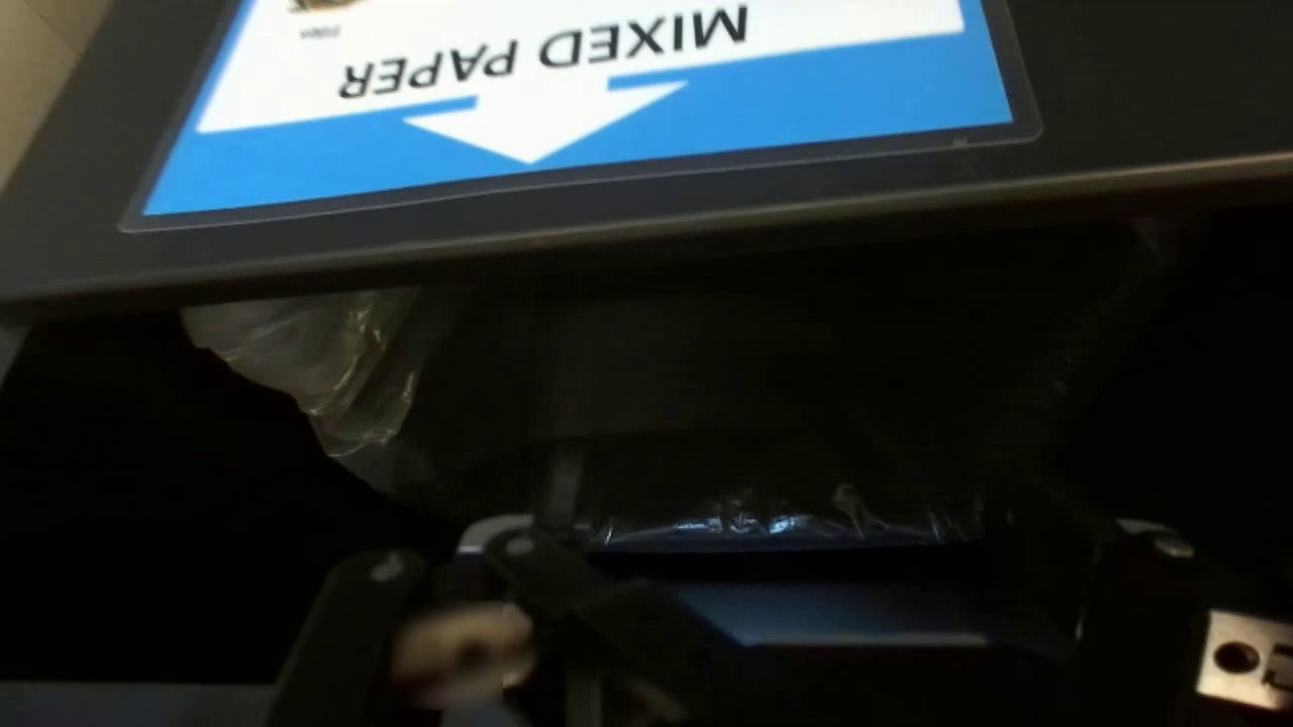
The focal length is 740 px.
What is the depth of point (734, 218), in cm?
21.3
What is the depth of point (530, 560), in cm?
11.0
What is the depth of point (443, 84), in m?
0.26
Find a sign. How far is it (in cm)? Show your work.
Pixel: (370, 97)
Edge pixels: (186, 110), (1011, 110)
Size in pixels = 1011 - 186 = 825 px
Actual size ≈ 28.6 cm
Depth = focal length × actual size / size in pixels = 740 × 28.6 / 825 = 25.7 cm
